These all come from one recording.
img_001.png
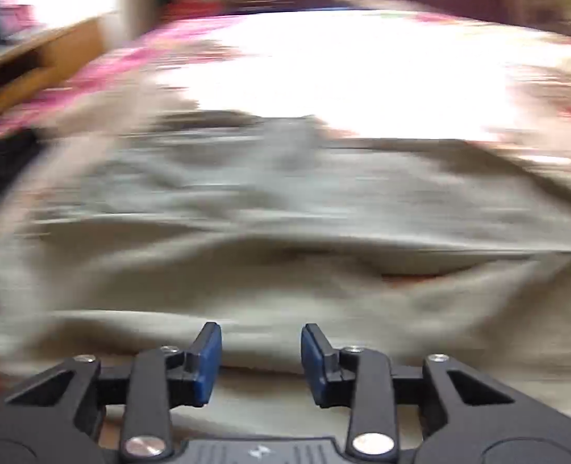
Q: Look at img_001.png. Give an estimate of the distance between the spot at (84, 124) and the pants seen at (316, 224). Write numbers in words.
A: forty-five centimetres
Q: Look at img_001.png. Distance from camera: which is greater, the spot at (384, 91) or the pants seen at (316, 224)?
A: the spot at (384, 91)
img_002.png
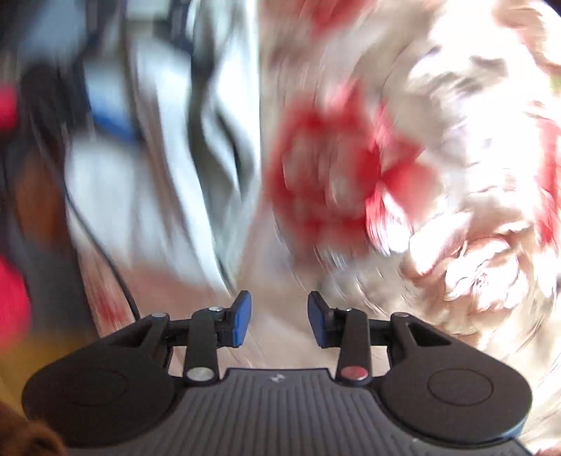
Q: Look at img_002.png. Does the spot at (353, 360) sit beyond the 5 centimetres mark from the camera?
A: yes
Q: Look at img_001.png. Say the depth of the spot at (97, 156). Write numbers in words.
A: forty-four centimetres
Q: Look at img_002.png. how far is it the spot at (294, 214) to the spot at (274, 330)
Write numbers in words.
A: nine centimetres
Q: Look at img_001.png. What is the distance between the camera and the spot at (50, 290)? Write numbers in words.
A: twenty-six centimetres
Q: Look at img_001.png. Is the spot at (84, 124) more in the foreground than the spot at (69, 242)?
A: no
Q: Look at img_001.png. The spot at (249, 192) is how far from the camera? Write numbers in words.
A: thirty-one centimetres
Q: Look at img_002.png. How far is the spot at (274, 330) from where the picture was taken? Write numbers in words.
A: nineteen centimetres
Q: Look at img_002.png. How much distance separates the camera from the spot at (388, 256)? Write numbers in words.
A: fifteen centimetres
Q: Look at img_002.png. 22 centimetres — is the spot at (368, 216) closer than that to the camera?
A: yes
